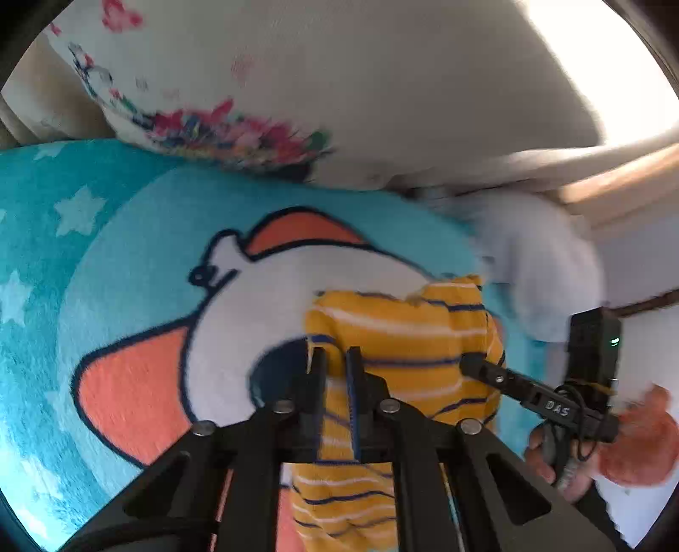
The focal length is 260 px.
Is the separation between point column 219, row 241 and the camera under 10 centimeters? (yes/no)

no

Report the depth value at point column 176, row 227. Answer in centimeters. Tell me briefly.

The z-distance from the camera to point column 176, row 227 is 18 centimeters.

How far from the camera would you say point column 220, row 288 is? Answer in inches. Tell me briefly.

The distance between the lens and point column 220, row 288 is 8 inches.

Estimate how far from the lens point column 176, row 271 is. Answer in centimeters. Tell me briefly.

From where the picture was taken, point column 176, row 271 is about 18 centimeters away.

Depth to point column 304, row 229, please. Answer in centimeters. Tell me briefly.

The camera is separated from point column 304, row 229 by 24 centimeters.

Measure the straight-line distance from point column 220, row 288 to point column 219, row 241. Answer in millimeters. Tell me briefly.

The 3D distance between point column 220, row 288 and point column 219, row 241 comes to 39 millimeters.

